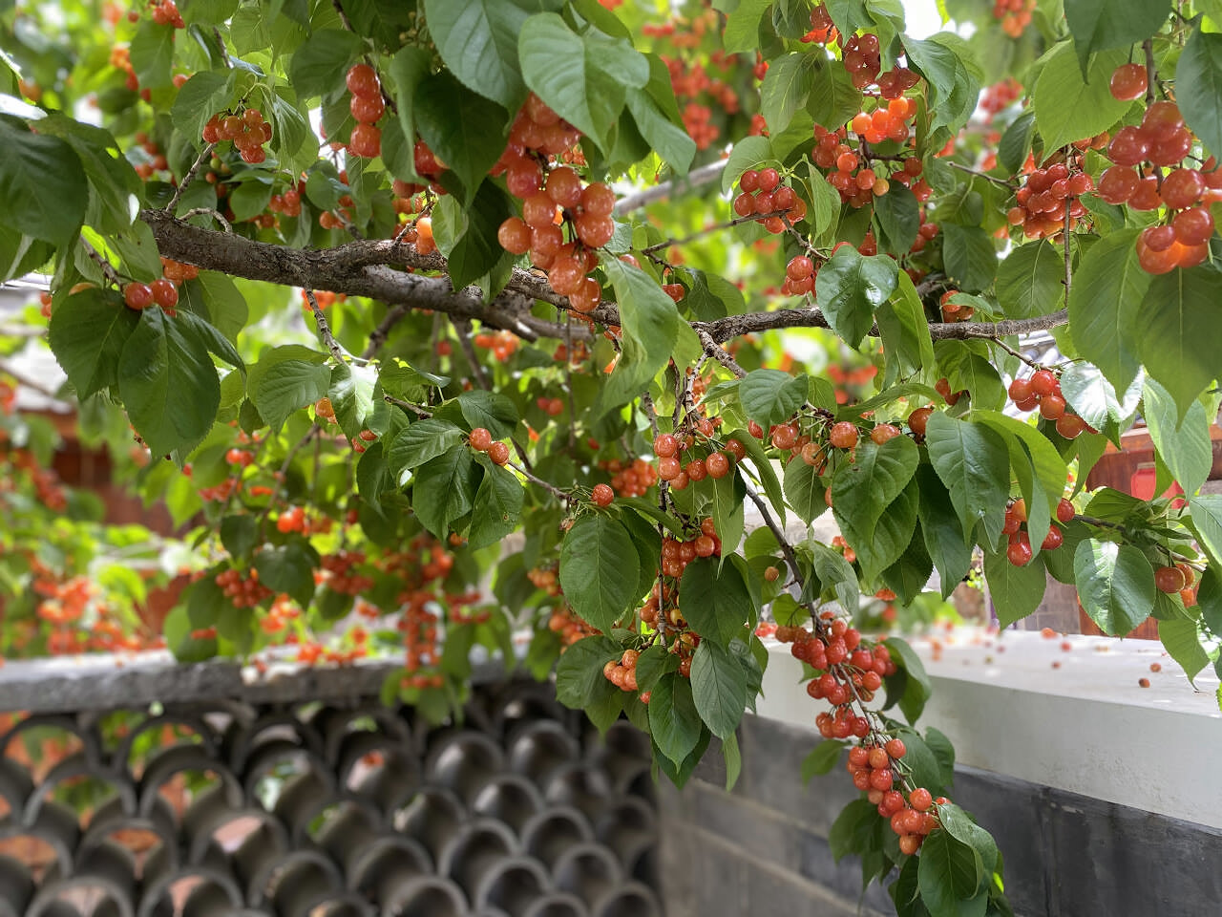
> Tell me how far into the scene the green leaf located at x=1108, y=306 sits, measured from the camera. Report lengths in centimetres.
72.5
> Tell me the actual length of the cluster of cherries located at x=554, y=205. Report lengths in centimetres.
12.2
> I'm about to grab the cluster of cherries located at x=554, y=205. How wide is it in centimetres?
6.6
